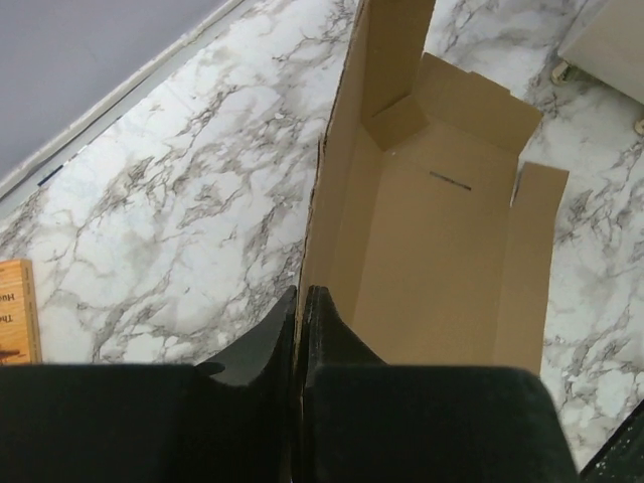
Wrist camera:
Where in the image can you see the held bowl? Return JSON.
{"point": null}
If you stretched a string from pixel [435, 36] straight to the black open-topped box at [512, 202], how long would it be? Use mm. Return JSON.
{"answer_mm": null}
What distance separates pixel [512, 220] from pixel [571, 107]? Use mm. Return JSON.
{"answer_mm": 185}
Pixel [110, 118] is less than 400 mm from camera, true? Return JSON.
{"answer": false}
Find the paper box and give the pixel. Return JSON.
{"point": [442, 252]}
